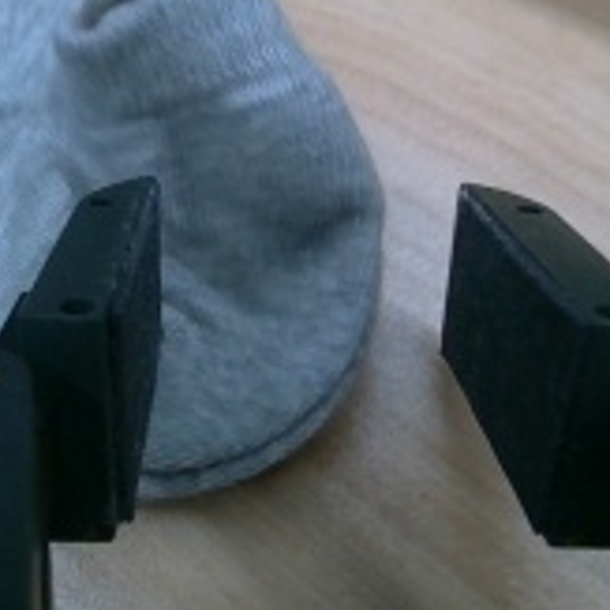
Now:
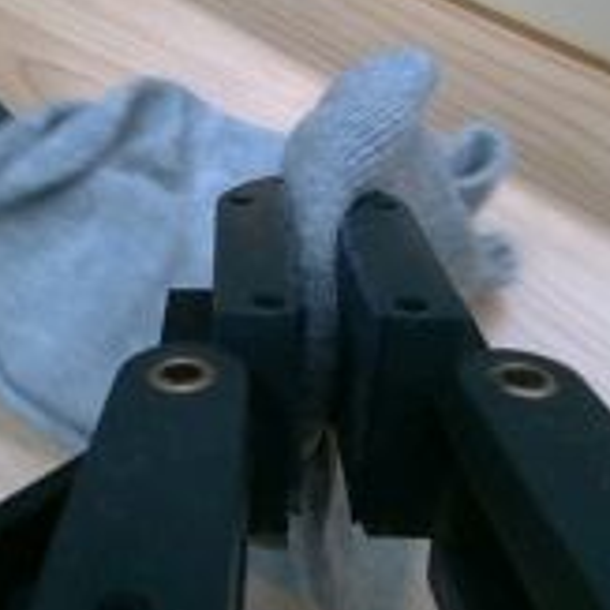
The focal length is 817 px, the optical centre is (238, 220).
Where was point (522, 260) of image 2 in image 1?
[545, 94]
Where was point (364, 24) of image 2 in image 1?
out of view
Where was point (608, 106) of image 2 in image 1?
out of view
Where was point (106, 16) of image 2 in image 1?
out of view
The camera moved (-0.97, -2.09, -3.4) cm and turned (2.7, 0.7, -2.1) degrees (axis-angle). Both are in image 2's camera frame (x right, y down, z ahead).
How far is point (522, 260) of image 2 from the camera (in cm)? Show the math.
Same point in image 1: (545, 94)
Lens distortion: small
With the camera's turn undone = (545, 94) rotated by (-2.7, -0.7, 2.1) degrees = (536, 145)
Disparity in y = 145 - 260 = -115 px
Pixels from centre = 145 - 220 = -75 px
Depth = (focal length · move down - pixels from centre · move ahead) / disparity = (817 · (-2.09) - (-75) · (-3.4)) / (-115) = (-1707.53 - 255) / (-115) = -1962.53 / (-115) = 17.1 cm
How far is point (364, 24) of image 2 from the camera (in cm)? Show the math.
Same point in image 1: out of view, so can't triangulate
Depth ≈ 21.3 cm
